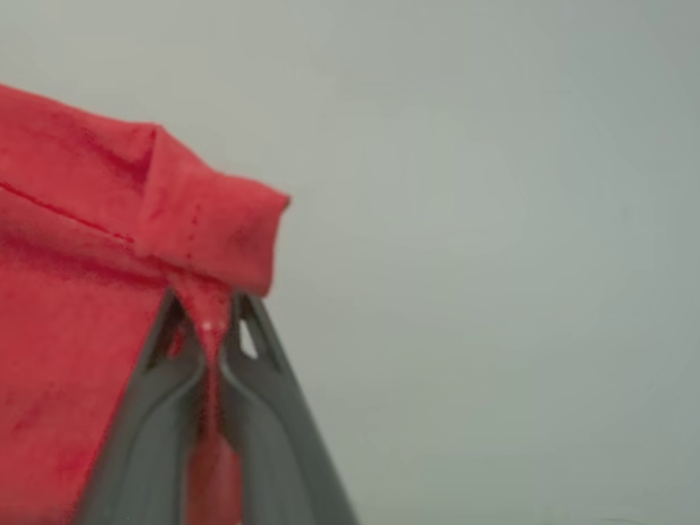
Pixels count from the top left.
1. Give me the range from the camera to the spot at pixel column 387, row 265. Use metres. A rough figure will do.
0.43 metres
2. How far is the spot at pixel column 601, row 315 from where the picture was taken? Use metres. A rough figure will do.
0.45 metres
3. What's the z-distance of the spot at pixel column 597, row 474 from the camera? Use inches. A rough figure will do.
20 inches
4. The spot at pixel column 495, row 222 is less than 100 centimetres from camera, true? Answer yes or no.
Yes
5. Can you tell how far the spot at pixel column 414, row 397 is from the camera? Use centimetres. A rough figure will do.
48 centimetres
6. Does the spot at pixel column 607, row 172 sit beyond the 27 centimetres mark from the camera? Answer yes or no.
Yes
